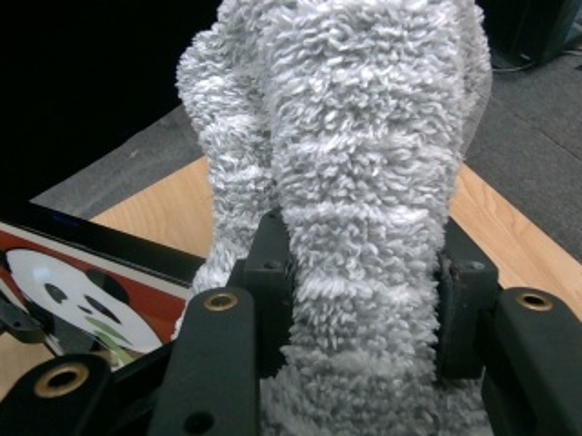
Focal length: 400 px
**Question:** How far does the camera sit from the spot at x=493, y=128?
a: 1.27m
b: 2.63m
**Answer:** a

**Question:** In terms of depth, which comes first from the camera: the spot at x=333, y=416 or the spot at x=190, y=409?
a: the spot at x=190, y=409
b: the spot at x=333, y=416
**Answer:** a

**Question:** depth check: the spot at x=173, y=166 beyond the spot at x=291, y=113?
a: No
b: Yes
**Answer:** b

